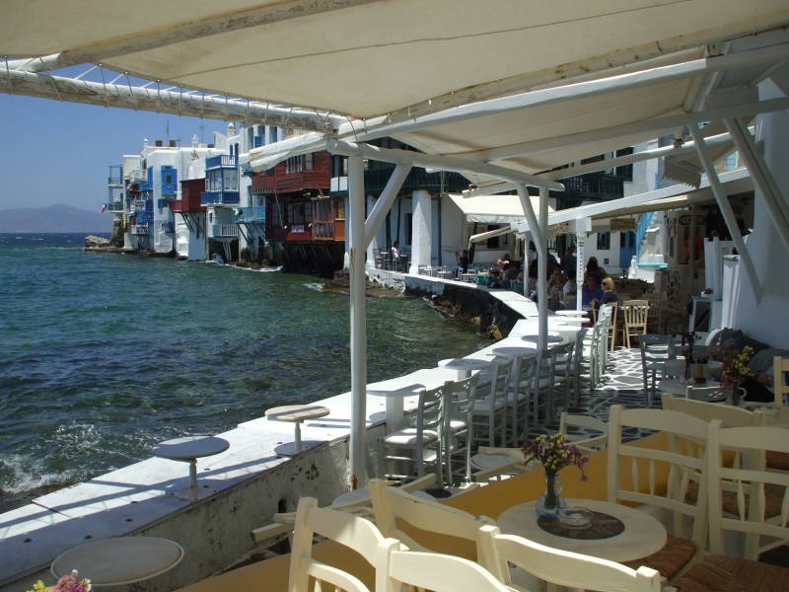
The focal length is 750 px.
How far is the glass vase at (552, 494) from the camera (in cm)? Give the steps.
Endpoints: (550, 471), (550, 517)
Actual size ≈ 19.9 cm
Size in the image = 517 - 471 = 46 px
Depth = focal length * actual size / size in the image = 750 * 19.9 / 46 = 324.5 cm
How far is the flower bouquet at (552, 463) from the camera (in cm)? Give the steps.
Endpoints: (554, 433), (554, 517)
Actual size ≈ 36.4 cm
Size in the image = 517 - 433 = 84 px
Depth = focal length * actual size / size in the image = 750 * 36.4 / 84 = 325.0 cm
